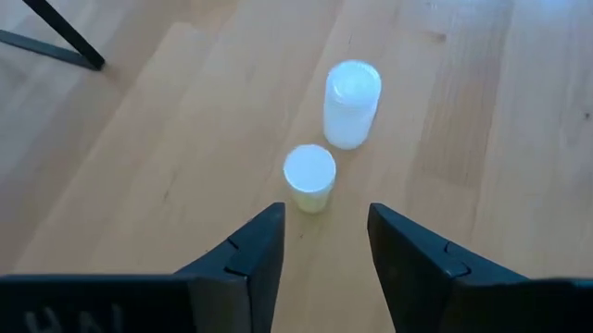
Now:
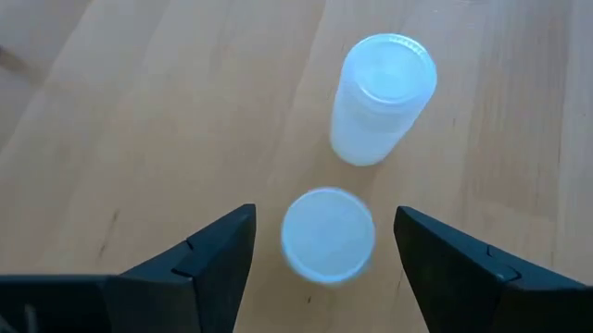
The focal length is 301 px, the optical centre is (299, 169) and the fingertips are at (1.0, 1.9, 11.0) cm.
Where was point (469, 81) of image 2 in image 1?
[426, 93]
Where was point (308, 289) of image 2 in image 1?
[301, 229]
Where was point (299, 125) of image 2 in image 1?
[303, 122]
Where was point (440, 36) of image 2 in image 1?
[407, 63]
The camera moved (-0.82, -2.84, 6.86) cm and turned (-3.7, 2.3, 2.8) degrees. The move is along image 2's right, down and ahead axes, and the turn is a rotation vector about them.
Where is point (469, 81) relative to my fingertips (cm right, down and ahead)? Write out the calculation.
Same point in image 1: (426, 93)
Lens distortion: small
Without the rotation = (426, 93) rotated by (3.7, -2.3, -2.8) degrees = (410, 67)
Shift in x = 410 - 469 = -59 px
Pixels from centre = 410 - 299 = 111 px
Depth = (focal length * move right - pixels from centre * move ahead) / shift = (301 * (-0.82) - 111 * 6.86) / (-59) = (-246.82 - 761.46) / (-59) = -1008.28 / (-59) = 17.1 cm
Right of the camera = (x - centre x) * depth / focal length = (469 - 299) * 17.1 / 301 = 9.7 cm
Down from the camera = (y - centre y) * depth / focal length = (81 - 169) * 17.1 / 301 = -5.0 cm
Offset = (right, down, depth) - fingertips = (9.7, -5.0, 17.1) - (1.0, 1.9, 11.0) = (8.7, -6.9, 6.1) cm
Would closing now pinch that exact spot? no
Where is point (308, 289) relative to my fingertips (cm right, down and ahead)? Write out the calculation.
Same point in image 1: (301, 229)
Lens distortion: small
Without the rotation = (301, 229) rotated by (3.7, -2.3, -2.8) degrees = (291, 209)
Shift in y = 209 - 289 = -80 px
Pixels from centre = 209 - 169 = 40 px
Depth = (focal length * move down - pixels from centre * move ahead) / shift = (301 * (-2.84) - 40 * 6.86) / (-80) = (-854.84 - 274.4) / (-80) = -1129.24 / (-80) = 14.1 cm
Right of the camera = (x - centre x) * depth / focal length = (308 - 299) * 14.1 / 301 = 0.4 cm
Down from the camera = (y - centre y) * depth / focal length = (289 - 169) * 14.1 / 301 = 5.6 cm
Offset = (right, down, depth) - fingertips = (0.4, 5.6, 14.1) - (1.0, 1.9, 11.0) = (-0.6, 3.7, 3.1) cm
Would closing now pinch that exact spot? no
